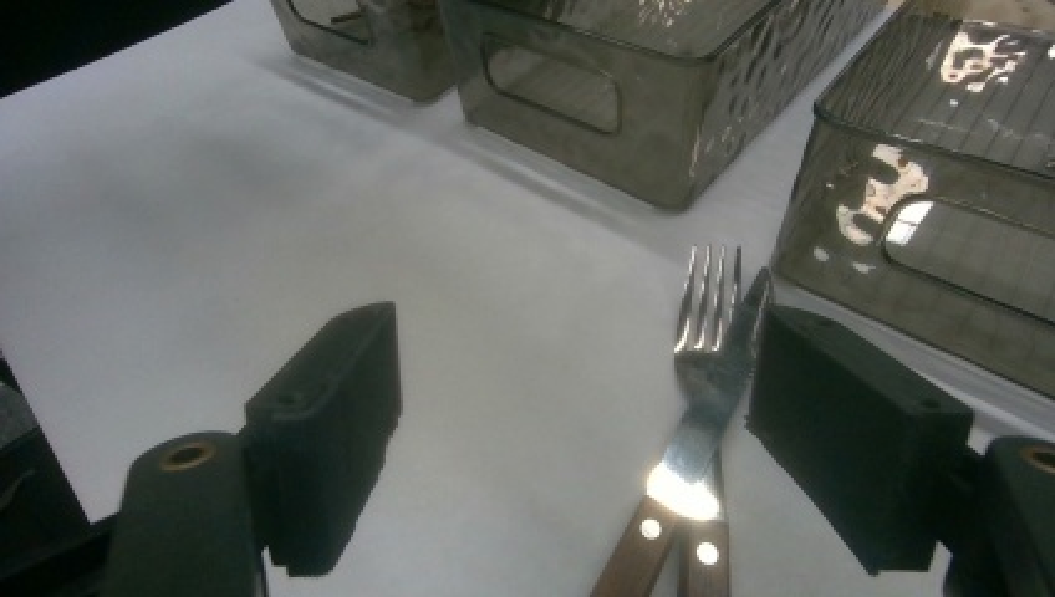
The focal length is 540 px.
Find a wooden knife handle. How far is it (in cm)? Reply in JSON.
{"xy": [653, 523], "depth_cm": 16.1}
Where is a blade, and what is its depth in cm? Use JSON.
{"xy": [683, 488], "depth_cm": 16.9}
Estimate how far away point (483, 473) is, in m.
0.187
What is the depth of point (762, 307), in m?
0.212
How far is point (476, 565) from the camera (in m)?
0.169
